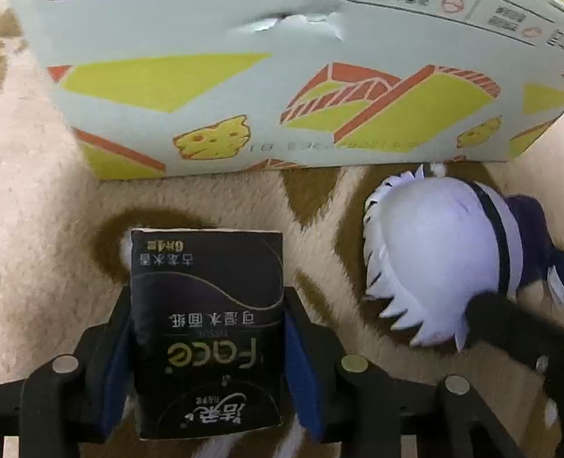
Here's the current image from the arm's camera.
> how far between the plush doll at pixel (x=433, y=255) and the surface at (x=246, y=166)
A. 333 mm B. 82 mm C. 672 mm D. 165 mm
B.
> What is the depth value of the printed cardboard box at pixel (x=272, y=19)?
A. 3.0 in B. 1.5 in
A.
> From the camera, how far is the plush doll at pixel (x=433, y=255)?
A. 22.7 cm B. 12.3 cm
B.
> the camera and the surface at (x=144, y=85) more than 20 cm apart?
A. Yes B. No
B.
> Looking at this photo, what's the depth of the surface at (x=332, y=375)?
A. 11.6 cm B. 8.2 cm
B.
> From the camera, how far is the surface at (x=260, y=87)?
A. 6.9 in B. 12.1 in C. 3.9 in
C.
